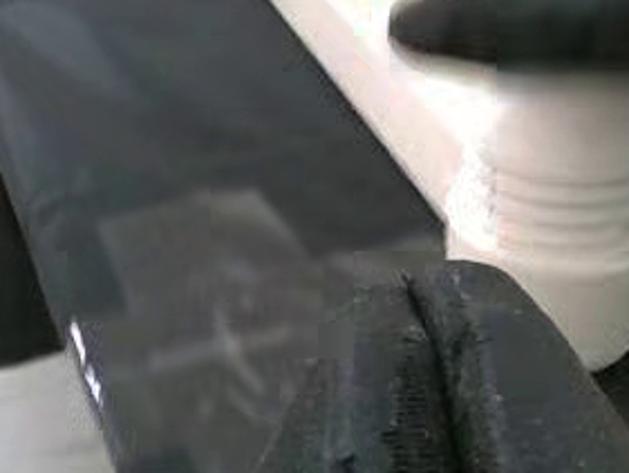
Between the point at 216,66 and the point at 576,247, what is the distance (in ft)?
0.756

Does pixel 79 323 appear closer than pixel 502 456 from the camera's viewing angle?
No

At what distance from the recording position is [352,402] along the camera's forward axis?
71 mm

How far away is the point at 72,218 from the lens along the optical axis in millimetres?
304

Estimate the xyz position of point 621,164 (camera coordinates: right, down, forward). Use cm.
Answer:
(7.0, -1.6, 20.4)

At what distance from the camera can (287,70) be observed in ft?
1.322

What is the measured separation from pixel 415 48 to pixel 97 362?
0.114 m

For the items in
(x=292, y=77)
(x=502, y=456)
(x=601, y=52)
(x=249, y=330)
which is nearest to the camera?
(x=502, y=456)

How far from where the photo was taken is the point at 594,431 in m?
0.069

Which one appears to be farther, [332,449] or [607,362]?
[607,362]

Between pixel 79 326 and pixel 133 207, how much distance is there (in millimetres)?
65

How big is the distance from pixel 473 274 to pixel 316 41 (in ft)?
1.086

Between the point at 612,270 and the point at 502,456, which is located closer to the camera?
the point at 502,456

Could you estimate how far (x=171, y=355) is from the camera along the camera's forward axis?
24.5 centimetres

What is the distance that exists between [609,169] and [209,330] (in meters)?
0.115

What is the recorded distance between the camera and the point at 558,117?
0.201 meters

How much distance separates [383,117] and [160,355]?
0.142 m

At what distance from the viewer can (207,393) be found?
23.2cm

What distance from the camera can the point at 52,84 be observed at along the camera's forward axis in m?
0.390

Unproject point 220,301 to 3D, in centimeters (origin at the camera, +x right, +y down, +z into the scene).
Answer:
(-2.7, 1.9, 26.5)

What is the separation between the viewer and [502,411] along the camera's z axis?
0.225ft

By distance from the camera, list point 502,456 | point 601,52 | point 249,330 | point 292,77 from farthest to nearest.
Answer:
1. point 292,77
2. point 249,330
3. point 601,52
4. point 502,456

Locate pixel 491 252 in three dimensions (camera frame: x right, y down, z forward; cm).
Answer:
(4.5, 0.4, 23.4)
